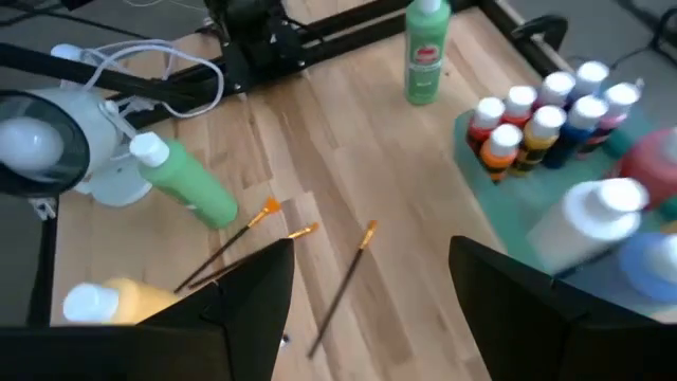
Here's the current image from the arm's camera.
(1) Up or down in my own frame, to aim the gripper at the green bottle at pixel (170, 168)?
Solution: To aim directly at the green bottle at pixel (170, 168), the end effector must shift, in its own frame, down.
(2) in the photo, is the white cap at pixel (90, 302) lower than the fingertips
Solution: Yes.
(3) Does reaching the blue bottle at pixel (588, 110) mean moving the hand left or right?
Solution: From the hand's current position, the blue bottle at pixel (588, 110) is to the right.
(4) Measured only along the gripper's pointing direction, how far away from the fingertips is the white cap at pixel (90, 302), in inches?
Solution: Measured along the approach axis, the fingertips are short of the white cap at pixel (90, 302) by 4.4 in.
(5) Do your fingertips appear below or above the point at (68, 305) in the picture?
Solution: The fingertips appear above the point at (68, 305) in the picture.
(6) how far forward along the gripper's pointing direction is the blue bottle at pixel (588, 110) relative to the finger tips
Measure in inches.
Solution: The approach-axis offset between the TCP and the blue bottle at pixel (588, 110) is 9.8 in.
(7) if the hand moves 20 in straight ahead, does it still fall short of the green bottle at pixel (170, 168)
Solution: No.
